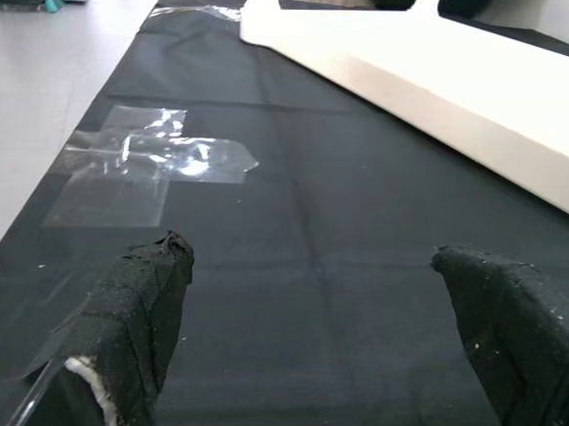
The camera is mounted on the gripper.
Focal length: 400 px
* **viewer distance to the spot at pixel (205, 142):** 27.9 cm
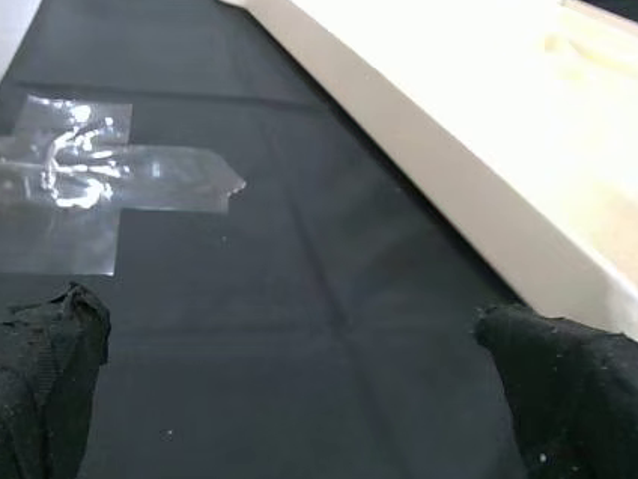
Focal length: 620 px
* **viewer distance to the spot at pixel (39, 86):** 31.5 cm
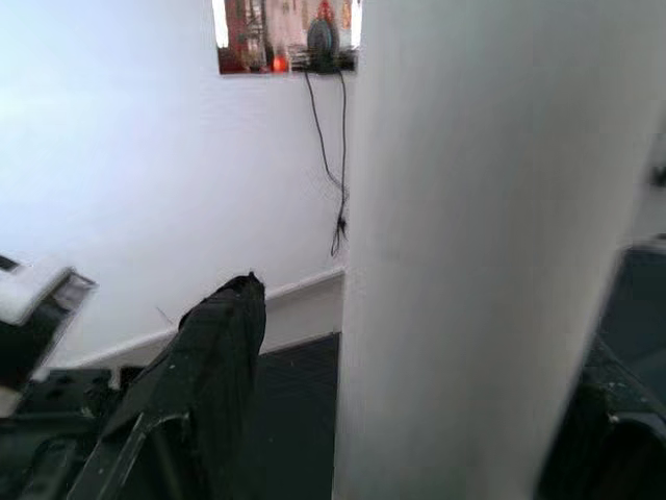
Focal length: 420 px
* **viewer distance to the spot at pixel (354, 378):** 6.9 cm
